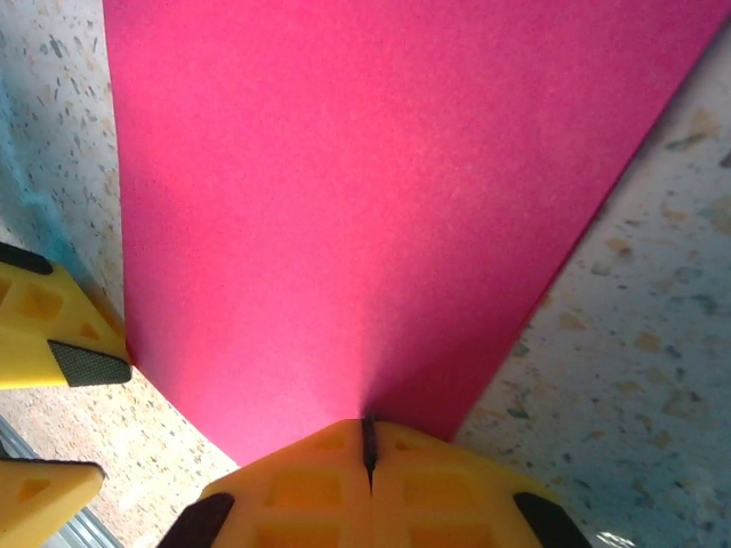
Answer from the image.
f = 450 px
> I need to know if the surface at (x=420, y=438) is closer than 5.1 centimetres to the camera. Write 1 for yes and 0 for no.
0
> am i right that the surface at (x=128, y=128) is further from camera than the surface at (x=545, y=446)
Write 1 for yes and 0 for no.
1
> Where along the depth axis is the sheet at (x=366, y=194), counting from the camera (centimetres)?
7.2 centimetres
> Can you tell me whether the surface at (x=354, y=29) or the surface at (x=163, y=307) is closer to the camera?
the surface at (x=354, y=29)
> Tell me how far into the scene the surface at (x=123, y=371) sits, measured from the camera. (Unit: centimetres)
13.9 centimetres
